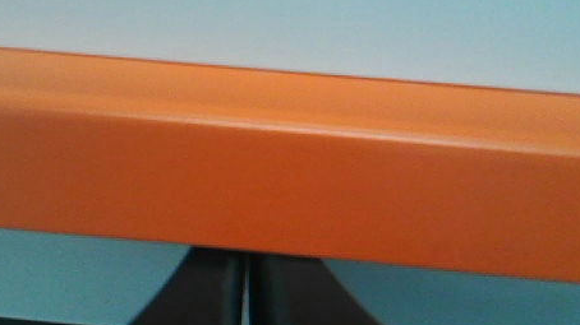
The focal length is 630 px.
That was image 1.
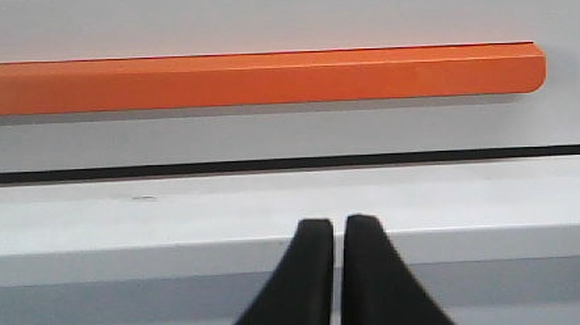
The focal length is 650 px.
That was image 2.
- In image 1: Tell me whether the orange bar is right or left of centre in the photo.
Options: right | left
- right
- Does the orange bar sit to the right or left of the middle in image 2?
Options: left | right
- right
